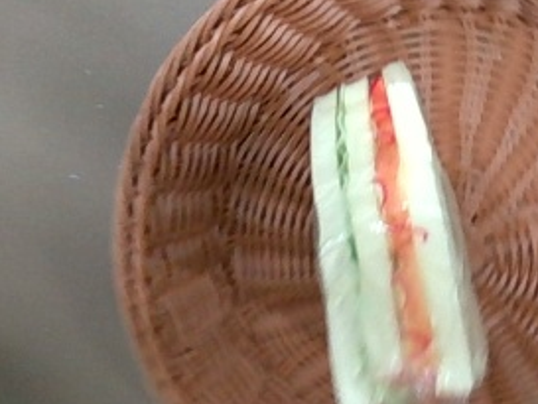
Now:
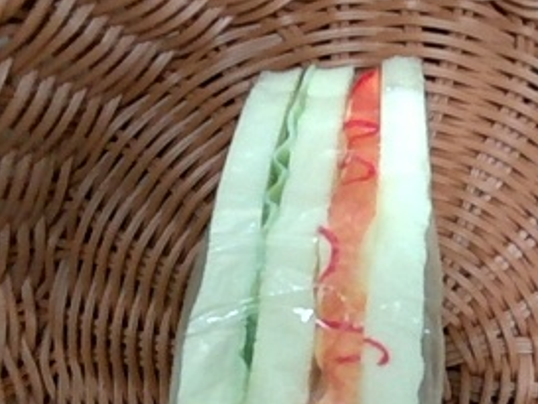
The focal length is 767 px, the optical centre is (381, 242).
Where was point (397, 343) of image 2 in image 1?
[430, 225]
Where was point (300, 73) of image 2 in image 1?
[337, 92]
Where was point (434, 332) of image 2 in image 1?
[451, 216]
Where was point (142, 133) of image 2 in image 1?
[256, 156]
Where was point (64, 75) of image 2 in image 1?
[204, 139]
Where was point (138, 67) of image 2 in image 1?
[242, 119]
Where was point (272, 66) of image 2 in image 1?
[319, 91]
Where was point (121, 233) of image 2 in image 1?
[262, 222]
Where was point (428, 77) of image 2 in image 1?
[415, 66]
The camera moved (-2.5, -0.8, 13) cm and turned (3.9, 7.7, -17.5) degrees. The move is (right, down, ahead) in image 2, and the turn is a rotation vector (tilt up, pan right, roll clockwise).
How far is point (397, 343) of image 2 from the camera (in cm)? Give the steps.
Same point in image 1: (430, 225)
Lens distortion: small
With the camera's turn undone = (430, 225) rotated by (-3.9, -7.7, 17.5) degrees = (323, 276)
Parallax in x = 323 - 397 = -74 px
Pixels from centre = 323 - 381 = -58 px
Depth = (focal length * move right - pixels from centre * move ahead) / parallax = (767 * (-2.5) - (-58) * 13) / (-74) = (-1917.5 - (-754)) / (-74) = -1163.5 / (-74) = 15.7 cm
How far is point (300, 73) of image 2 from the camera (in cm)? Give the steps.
Same point in image 1: (337, 92)
Lens distortion: small
With the camera's turn undone = (337, 92) rotated by (-3.9, -7.7, 17.5) degrees = (275, 121)
Parallax in y = 121 - 73 = 48 px
Pixels from centre = 121 - 242 = -121 px
Depth = (focal length * move down - pixels from centre * move ahead) / parallax = (767 * (-0.8) - (-121) * 13) / 48 = (-613.6 - (-1573)) / 48 = 959.4 / 48 = 20.0 cm
